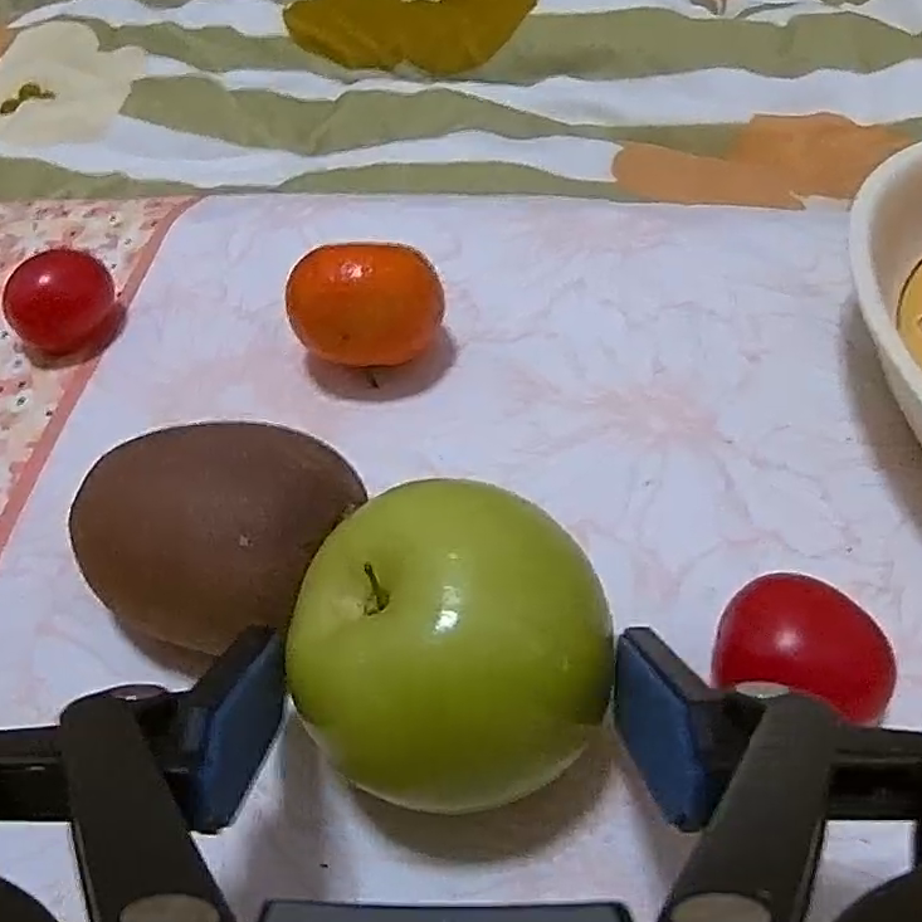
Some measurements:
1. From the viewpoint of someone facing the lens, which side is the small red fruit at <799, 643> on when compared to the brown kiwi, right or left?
Left
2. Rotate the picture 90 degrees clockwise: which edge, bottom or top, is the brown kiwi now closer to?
Top
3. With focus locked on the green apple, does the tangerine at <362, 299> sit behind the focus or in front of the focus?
Behind the focus
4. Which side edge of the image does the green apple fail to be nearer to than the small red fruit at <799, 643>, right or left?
Right
